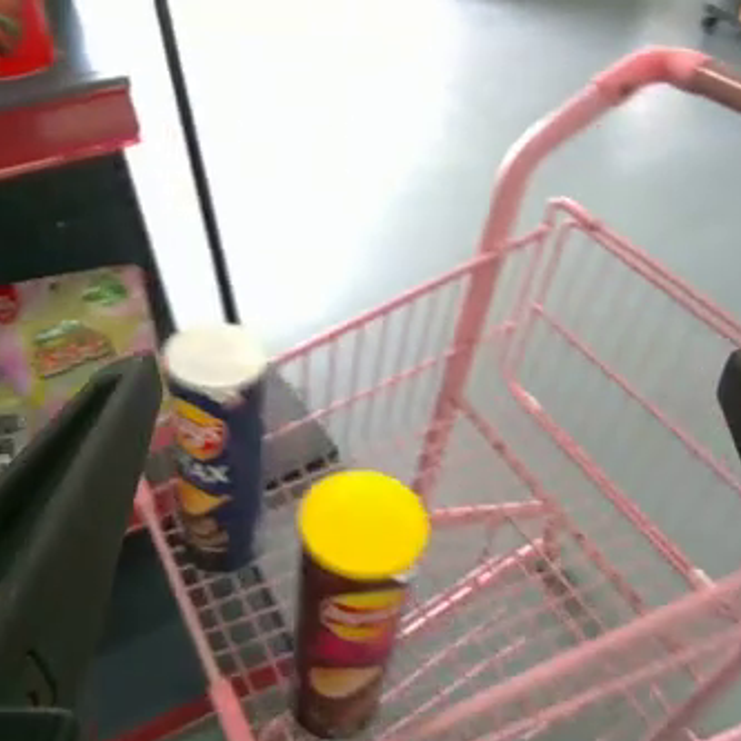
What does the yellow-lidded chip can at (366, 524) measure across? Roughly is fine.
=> Side to side, the width of the yellow-lidded chip can at (366, 524) is about 6 centimeters.
